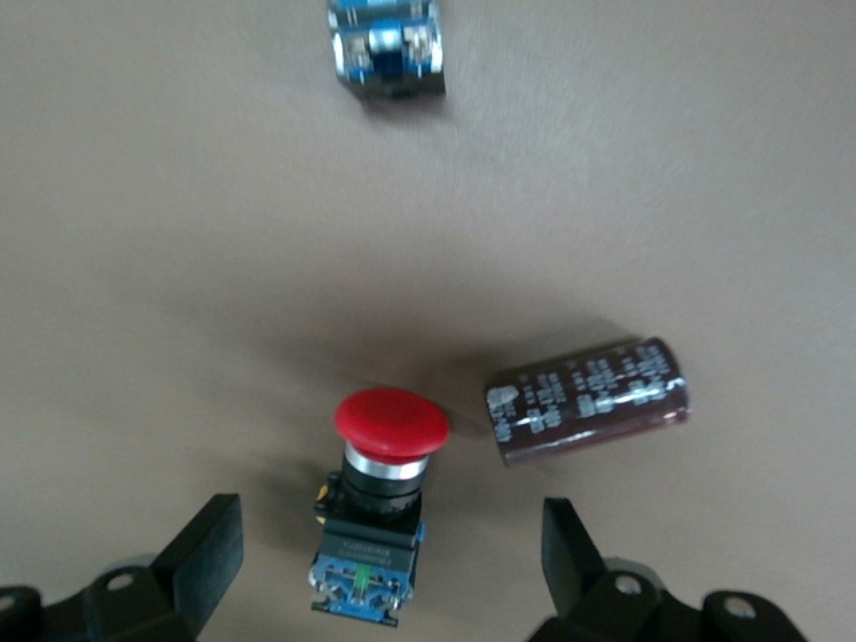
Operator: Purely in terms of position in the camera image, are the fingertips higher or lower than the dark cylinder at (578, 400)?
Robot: The fingertips are lower in the camera image.
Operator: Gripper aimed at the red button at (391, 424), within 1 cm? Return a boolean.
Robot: false
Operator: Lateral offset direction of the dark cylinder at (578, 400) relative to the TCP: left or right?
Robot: The dark cylinder at (578, 400)? right.
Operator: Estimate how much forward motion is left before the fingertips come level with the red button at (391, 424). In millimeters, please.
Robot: 5 mm forward.
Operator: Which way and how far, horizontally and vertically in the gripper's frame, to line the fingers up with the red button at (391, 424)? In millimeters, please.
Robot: Go 2 mm left and 27 mm up.
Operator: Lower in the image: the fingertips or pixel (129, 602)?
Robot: In the image, pixel (129, 602) appears lower than the fingertips.
